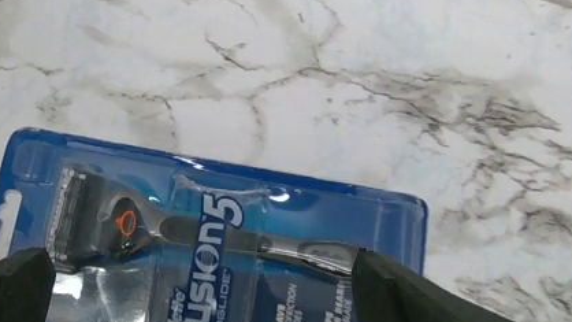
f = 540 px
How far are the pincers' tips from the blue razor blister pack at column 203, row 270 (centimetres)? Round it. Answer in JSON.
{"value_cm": 9}
